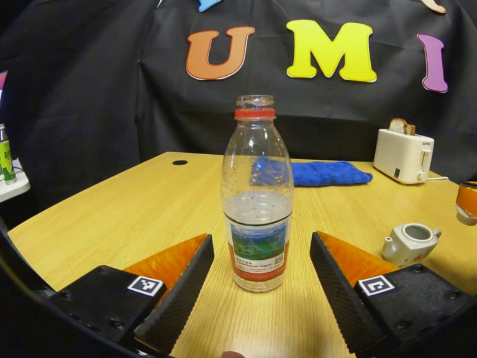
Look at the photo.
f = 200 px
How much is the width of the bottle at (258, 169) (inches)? 2.1 inches
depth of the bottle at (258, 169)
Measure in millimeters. 130 millimeters
